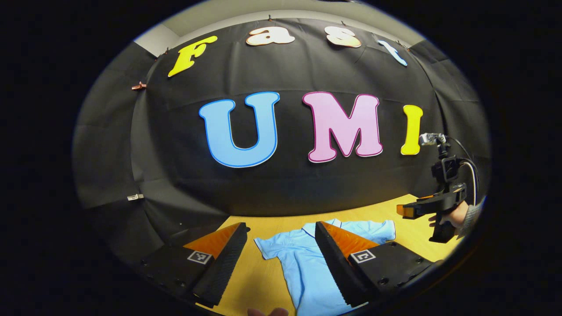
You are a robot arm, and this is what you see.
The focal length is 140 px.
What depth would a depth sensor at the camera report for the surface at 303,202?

62.5 cm

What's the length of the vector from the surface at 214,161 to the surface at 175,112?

34.9 cm

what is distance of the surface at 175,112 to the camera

49.8 cm

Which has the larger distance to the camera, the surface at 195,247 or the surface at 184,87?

the surface at 184,87

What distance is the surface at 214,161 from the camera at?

55.9 cm

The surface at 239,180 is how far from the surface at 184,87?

59.1 cm

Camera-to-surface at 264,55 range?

46.7 cm

